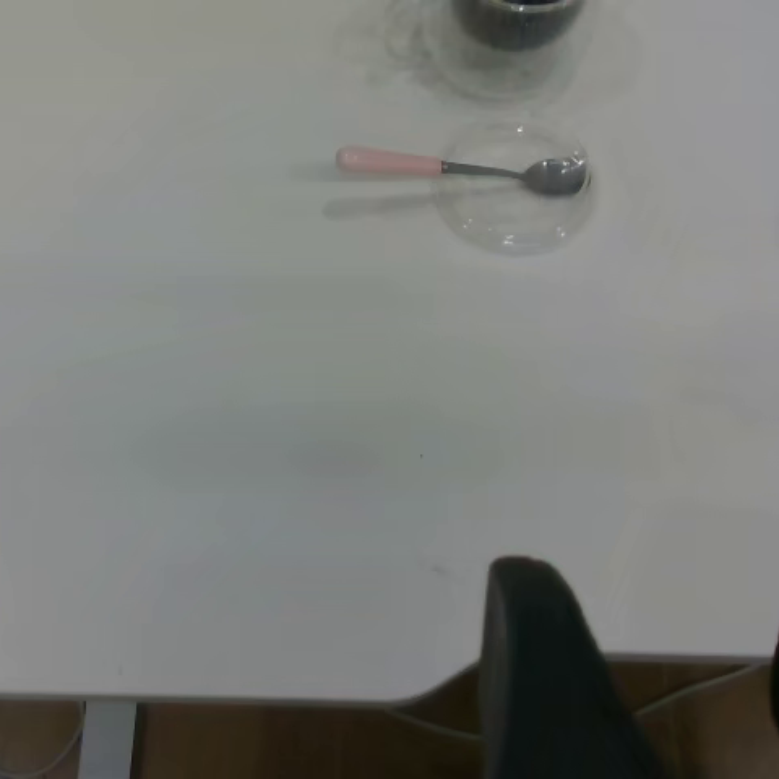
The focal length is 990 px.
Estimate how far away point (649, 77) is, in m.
0.595
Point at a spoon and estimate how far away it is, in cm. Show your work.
Pixel: (552, 177)
Opposite edges: (336, 165), (587, 178)
Size in the image = sqrt((587 - 336)^2 + (178 - 165)^2) = 251 px
Actual size: about 14.0 cm
Distance from the camera = focal length * actual size / size in the image = 990 * 14.0 / 251 = 55.2 cm
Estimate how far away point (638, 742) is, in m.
0.082
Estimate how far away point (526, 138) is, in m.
0.577
